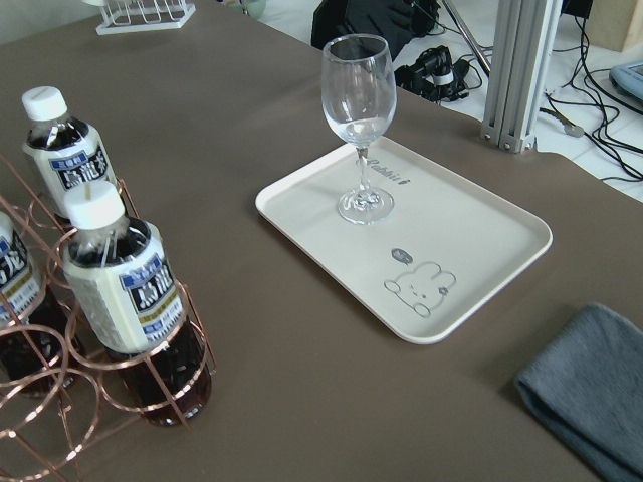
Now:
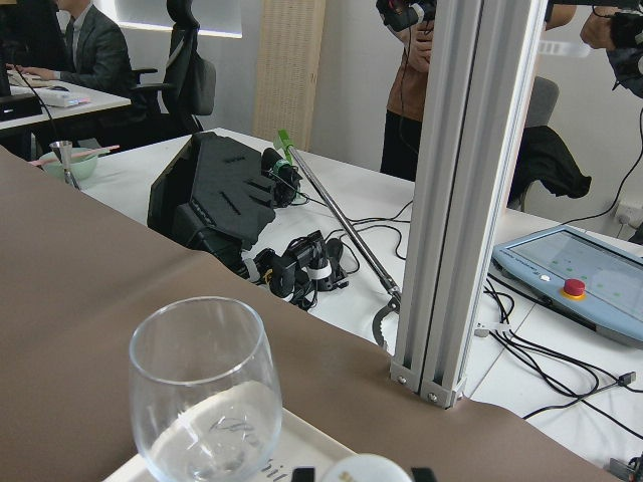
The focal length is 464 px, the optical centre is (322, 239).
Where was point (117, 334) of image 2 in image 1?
[297, 109]
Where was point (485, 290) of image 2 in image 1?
[594, 102]
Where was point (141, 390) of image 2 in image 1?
[330, 72]
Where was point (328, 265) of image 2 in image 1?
[450, 73]
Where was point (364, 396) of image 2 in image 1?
[459, 145]
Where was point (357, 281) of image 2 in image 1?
[477, 95]
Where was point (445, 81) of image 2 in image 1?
out of view
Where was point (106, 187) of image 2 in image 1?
[274, 24]
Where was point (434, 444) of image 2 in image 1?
[501, 170]
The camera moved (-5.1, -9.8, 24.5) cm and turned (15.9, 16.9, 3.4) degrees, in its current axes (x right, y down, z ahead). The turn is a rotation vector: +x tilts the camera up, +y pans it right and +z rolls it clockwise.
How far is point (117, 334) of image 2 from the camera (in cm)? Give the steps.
Same point in image 1: (297, 109)
Lens distortion: small
Corrected for the turn = (297, 109) rotated by (-15.9, -16.9, -3.4) degrees = (152, 244)
Shift in y = 244 - 334 = -90 px
Pixels from centre = 244 - 239 = 5 px
Depth = (focal length * move down - pixels from centre * move ahead) / shift = (464 * (-9.8) - 5 * 24.5) / (-90) = (-4547.2 - 122.5) / (-90) = -4669.7 / (-90) = 51.9 cm
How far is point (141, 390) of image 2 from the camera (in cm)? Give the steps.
Same point in image 1: (330, 72)
Lens distortion: small
Corrected for the turn = (330, 72) rotated by (-15.9, -16.9, -3.4) degrees = (186, 208)
Shift in y = 208 - 390 = -182 px
Pixels from centre = 208 - 239 = -31 px
Depth = (focal length * move down - pixels from centre * move ahead) / shift = (464 * (-9.8) - (-31) * 24.5) / (-182) = (-4547.2 - (-759.5)) / (-182) = -3787.7 / (-182) = 20.8 cm
